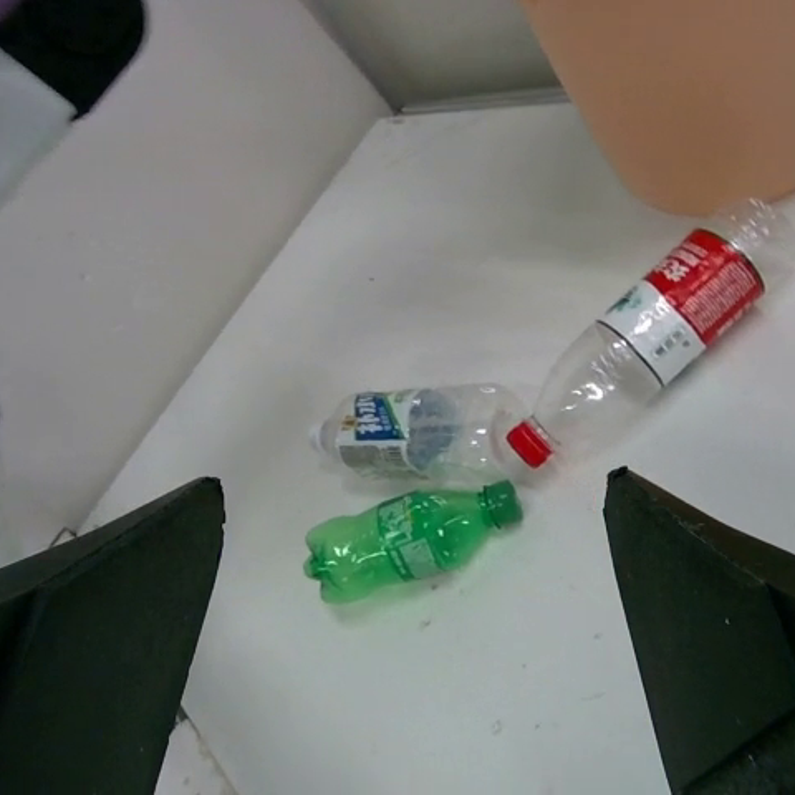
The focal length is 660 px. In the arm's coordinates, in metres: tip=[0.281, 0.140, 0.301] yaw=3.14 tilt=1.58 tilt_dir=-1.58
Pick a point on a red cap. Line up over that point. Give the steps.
Red cap: pixel (527, 439)
Where the gripper would land: (716, 741)
Error right in the picture ≈ -0.062 m
Error up in the picture ≈ 0.185 m
Picture right, in the arm's axes = (cos(yaw), sin(yaw)) = (cos(3.14), sin(3.14)) = (-1.000, 0.002)
Picture up, in the arm's axes = (-sin(yaw), cos(yaw)) = (-0.002, -1.000)
Move = error right · picture right + error up · picture up = -0.062 · (-1.000, 0.002) + 0.185 · (-0.002, -1.000) = (0.062, -0.185) m
Target = tip + move = (0.281, 0.140) + (0.062, -0.185) = (0.343, -0.045) m
Length of the move = √(0.062² + (-0.185)²) = 0.195 m
Lined up to begin with (within 0.02 m)? 0.195 ≥ 0.02, so no
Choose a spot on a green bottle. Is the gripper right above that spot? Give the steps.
Green bottle: pixel (421, 534)
Where the gripper would land: (716, 741)
Error right in the picture ≈ -0.147 m
Error up in the picture ≈ 0.139 m
Picture right, in the arm's axes = (cos(yaw), sin(yaw)) = (cos(3.14), sin(3.14)) = (-1.000, 0.002)
Picture up, in the arm's axes = (-sin(yaw), cos(yaw)) = (-0.002, -1.000)
Move = error right · picture right + error up · picture up = -0.147 · (-1.000, 0.002) + 0.139 · (-0.002, -1.000) = (0.147, -0.139) m
Target = tip + move = (0.281, 0.140) + (0.147, -0.139) = (0.428, 0.001) m
Length of the move = √(0.147² + (-0.139)²) = 0.202 m
Lined up (within 0.02 m)? 0.202 ≥ 0.02, so no
